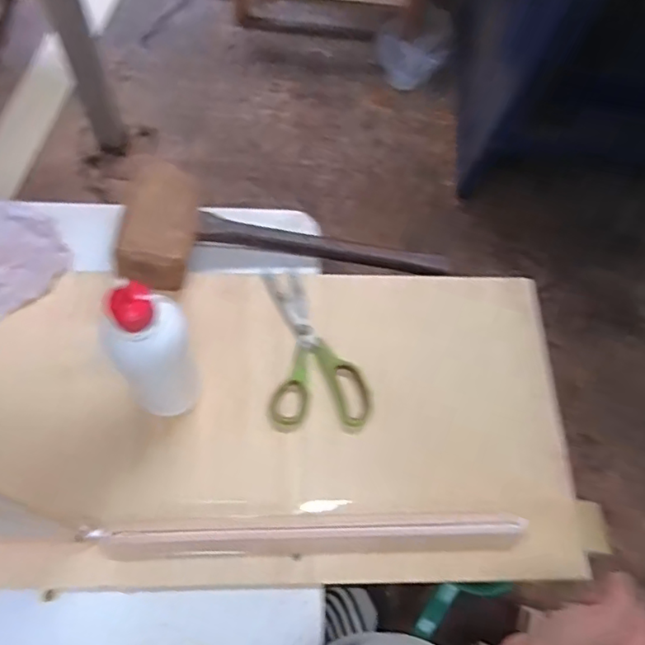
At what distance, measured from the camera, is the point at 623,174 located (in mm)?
1170

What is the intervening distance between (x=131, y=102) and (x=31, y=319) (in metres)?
0.924

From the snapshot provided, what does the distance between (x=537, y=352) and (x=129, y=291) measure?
0.442m

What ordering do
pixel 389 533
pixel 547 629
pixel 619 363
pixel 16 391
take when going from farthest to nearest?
pixel 619 363 > pixel 16 391 > pixel 389 533 > pixel 547 629

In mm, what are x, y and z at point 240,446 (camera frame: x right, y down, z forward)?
(-84, 128, 583)

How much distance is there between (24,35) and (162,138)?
485 mm

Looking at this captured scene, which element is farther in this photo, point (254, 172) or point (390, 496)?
point (254, 172)

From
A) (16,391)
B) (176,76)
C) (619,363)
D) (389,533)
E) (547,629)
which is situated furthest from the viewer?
(176,76)

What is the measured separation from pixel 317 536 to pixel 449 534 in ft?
0.412

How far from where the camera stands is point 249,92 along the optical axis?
4.768ft

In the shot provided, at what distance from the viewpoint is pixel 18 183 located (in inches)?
50.05

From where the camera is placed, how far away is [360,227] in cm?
128.5

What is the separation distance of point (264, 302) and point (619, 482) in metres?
0.786

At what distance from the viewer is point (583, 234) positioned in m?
1.263

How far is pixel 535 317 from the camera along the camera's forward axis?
2.194 ft

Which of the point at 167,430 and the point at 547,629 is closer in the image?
the point at 547,629

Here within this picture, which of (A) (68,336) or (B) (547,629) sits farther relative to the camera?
(A) (68,336)

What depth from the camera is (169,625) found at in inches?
20.06

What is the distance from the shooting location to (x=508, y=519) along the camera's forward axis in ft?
1.811

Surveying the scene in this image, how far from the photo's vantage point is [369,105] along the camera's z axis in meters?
1.440

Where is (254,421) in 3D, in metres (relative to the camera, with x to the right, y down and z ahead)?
(-0.071, 0.104, 0.592)

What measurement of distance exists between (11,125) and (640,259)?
139.7cm

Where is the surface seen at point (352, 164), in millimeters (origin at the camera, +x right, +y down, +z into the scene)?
(67, -353, 1324)
